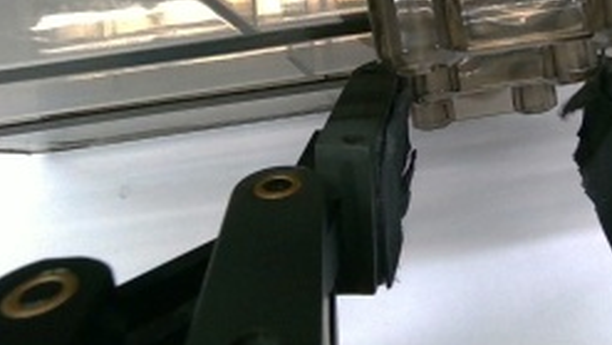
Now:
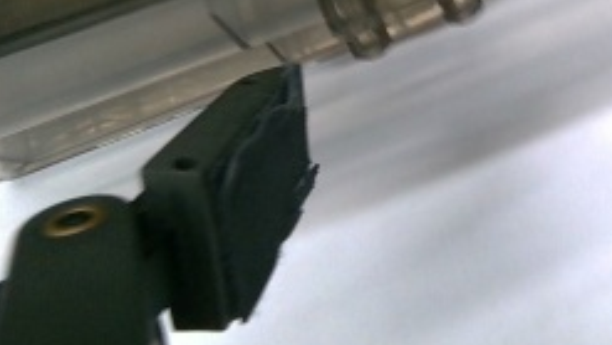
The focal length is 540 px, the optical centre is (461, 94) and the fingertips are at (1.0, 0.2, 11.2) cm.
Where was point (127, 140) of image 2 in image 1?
[163, 138]
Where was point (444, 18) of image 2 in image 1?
[512, 104]
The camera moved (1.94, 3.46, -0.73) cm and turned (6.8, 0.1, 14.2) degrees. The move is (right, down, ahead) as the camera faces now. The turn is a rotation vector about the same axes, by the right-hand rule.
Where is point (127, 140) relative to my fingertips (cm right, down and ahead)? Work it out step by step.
Match in image 1: (163, 138)
Lens distortion: small
Without the rotation = (163, 138) rotated by (-6.8, -0.1, -14.2) degrees = (183, 277)
Parallax in y = 277 - 140 = 137 px
Pixels from centre = 277 - 94 = 183 px
Depth = (focal length × move down - pixels from centre × move ahead) / parallax = (540 × 3.46 - 183 × (-0.73)) / 137 = (1868.4 - (-133.59)) / 137 = 2001.99 / 137 = 14.6 cm
Right of the camera = (x - centre x) × depth / focal length = (127 - 461) × 14.6 / 540 = -9.0 cm
Down from the camera = (y - centre y) × depth / focal length = (140 - 94) × 14.6 / 540 = 1.2 cm
Offset = (right, down, depth) - fingertips = (-9.0, 1.2, 14.6) - (1.0, 0.2, 11.2) = (-10.0, 1.0, 3.4) cm
Between the fingers? no
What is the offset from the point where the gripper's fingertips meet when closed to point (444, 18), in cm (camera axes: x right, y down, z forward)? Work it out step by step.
Match in image 1: (512, 104)
Lens distortion: small
Without the rotation = (512, 104) rotated by (-6.8, -0.1, -14.2) degrees = (520, 155)
Parallax in y = 155 - 18 = 137 px
Pixels from centre = 155 - 94 = 61 px
Depth = (focal length × move down - pixels from centre × move ahead) / parallax = (540 × 3.46 - 61 × (-0.73)) / 137 = (1868.4 - (-44.53)) / 137 = 1912.93 / 137 = 14.0 cm
Right of the camera = (x - centre x) × depth / focal length = (444 - 461) × 14.0 / 540 = -0.4 cm
Down from the camera = (y - centre y) × depth / focal length = (18 - 94) × 14.0 / 540 = -2.0 cm
Offset = (right, down, depth) - fingertips = (-0.4, -2.0, 14.0) - (1.0, 0.2, 11.2) = (-1.4, -2.2, 2.8) cm
Between the fingers? no
